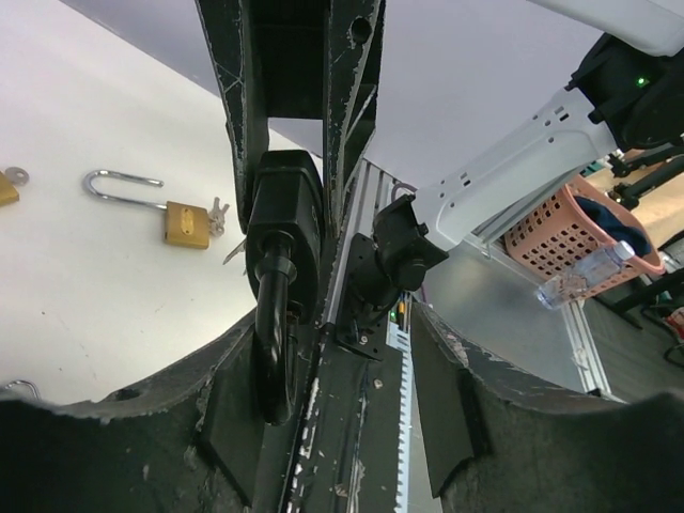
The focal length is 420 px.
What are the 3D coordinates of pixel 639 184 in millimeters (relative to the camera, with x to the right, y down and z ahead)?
(855, -210, 1212)

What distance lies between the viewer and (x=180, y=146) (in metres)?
0.545

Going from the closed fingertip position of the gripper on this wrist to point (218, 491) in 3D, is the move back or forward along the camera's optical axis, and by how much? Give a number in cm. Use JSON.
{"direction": "back", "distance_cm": 6.9}

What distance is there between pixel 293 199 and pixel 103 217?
14.48 inches

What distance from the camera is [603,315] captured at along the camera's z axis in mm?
2973

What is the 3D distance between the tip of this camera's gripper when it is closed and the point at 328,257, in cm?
44.1

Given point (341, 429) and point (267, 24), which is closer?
point (267, 24)

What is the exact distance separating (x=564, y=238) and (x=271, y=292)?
79.9 cm

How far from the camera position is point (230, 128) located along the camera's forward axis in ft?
0.539

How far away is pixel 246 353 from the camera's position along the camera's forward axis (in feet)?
0.334

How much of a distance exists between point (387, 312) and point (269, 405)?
0.426 m

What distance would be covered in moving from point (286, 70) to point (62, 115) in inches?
16.57

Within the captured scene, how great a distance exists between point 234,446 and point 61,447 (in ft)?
0.180

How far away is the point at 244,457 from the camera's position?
0.327 feet

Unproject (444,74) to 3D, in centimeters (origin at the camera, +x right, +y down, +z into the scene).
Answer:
(15.0, -28.6, 65.4)

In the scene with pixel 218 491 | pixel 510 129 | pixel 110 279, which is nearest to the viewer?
pixel 218 491

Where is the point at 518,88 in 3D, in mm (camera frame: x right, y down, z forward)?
(269, -265, 655)

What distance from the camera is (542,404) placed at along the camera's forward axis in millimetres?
61

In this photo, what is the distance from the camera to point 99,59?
0.560m

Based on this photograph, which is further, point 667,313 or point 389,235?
point 667,313

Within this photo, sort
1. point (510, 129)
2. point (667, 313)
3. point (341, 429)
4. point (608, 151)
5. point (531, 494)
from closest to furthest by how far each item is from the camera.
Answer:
point (531, 494) < point (608, 151) < point (341, 429) < point (510, 129) < point (667, 313)

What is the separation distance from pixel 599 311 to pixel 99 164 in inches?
130.14

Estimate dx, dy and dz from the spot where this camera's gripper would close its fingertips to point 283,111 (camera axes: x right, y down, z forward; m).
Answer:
(-0.030, -0.090, 0.055)

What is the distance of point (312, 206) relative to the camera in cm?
15.9

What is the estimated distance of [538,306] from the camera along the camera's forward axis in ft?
2.666

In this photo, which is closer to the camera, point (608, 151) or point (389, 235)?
point (608, 151)

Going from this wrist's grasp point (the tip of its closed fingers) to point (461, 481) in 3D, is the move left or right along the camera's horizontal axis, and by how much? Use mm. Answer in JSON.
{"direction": "right", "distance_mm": 25}
